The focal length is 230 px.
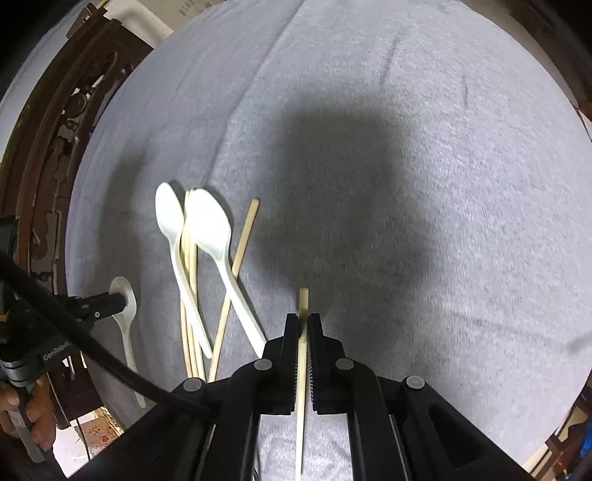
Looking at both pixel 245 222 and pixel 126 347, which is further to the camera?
pixel 126 347

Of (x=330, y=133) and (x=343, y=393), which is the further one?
(x=330, y=133)

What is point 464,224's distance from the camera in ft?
0.43

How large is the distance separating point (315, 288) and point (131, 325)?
22.4 centimetres

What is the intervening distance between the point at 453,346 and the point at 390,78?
0.22 m

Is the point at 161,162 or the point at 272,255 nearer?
the point at 272,255

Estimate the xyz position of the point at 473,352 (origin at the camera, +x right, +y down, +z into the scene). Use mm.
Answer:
(134, 70, 128)

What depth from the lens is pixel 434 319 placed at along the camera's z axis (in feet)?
0.45

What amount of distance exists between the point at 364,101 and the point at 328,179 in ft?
0.26

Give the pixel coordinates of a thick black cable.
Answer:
(93, 352)

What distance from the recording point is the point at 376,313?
14.8cm

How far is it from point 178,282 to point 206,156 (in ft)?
0.37

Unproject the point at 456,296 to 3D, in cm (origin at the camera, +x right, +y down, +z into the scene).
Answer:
(11.0, 2.5, 13.3)

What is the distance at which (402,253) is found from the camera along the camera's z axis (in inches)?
5.64

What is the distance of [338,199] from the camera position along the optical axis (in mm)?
153

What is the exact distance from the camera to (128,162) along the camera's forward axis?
212 mm

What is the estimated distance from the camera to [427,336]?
0.14 metres

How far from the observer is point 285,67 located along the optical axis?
6.37 inches
